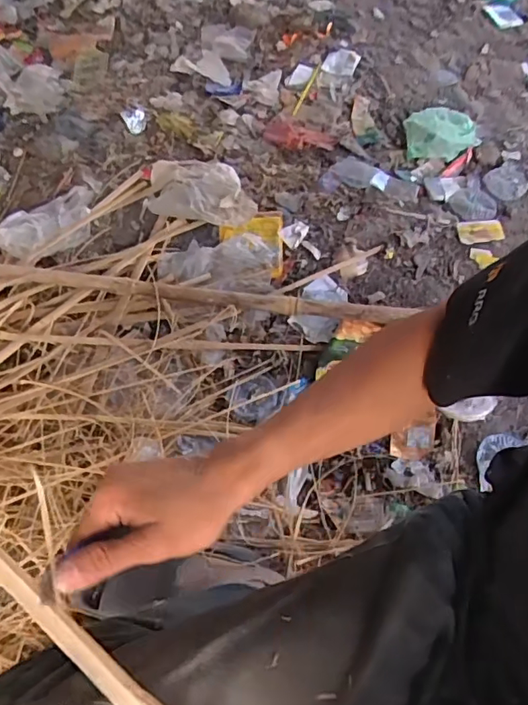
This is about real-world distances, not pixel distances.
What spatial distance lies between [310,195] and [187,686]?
979mm

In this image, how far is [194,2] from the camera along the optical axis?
60.36 inches

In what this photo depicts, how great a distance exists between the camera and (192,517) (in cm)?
36.6

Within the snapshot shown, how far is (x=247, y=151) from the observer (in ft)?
4.010

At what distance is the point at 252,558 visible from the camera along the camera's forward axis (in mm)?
775

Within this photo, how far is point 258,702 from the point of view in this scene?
331 mm

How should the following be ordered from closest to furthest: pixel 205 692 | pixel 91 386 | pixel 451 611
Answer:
pixel 205 692 < pixel 451 611 < pixel 91 386

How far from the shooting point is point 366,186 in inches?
45.43

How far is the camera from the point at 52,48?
1434 mm

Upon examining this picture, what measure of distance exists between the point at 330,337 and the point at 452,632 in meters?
0.659

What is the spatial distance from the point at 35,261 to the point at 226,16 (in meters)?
0.924

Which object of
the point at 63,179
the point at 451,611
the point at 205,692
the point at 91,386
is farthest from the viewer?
the point at 63,179

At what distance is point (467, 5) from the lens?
61.77 inches

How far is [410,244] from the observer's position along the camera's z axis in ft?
3.499

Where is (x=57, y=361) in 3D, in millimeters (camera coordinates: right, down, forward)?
(-366, 17, 961)

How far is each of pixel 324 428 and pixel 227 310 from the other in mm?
585

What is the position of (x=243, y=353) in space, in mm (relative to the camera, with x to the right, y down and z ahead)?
(-37, 3, 968)

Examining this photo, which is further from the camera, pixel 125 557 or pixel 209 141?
pixel 209 141

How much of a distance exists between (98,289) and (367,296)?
50.3cm

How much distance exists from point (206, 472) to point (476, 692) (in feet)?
0.884

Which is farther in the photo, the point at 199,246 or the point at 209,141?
the point at 209,141

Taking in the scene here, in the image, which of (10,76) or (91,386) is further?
(10,76)

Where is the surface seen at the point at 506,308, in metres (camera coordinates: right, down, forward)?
(0.168, -0.030, 0.364)
